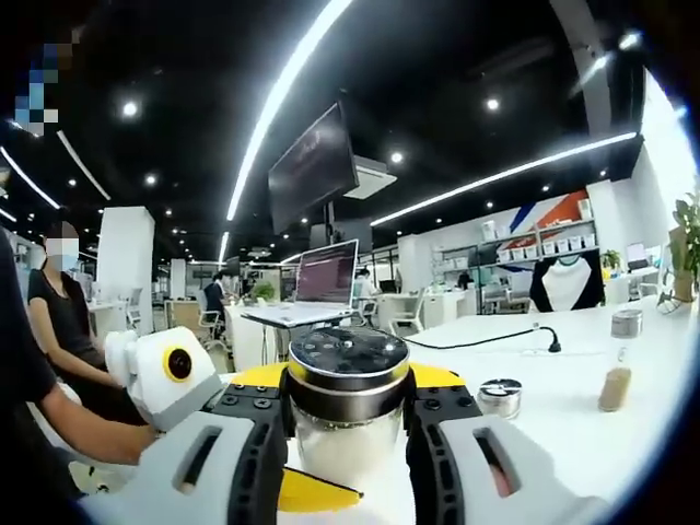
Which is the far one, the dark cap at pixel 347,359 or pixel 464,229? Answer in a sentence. Of the pair the dark cap at pixel 347,359 and pixel 464,229, the one farther out is pixel 464,229.
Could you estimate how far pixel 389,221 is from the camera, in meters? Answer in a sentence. The distance between the lens and pixel 389,221 is 5.386 meters.
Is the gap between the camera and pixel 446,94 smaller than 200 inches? Yes
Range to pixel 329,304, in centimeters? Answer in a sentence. The range from the camera to pixel 329,304 is 79.9 centimeters.
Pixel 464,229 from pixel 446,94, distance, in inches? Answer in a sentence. Pixel 446,94 lies at a distance from pixel 464,229 of about 143.0 inches.
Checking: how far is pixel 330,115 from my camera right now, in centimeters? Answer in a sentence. Pixel 330,115 is at a depth of 69.9 centimeters.
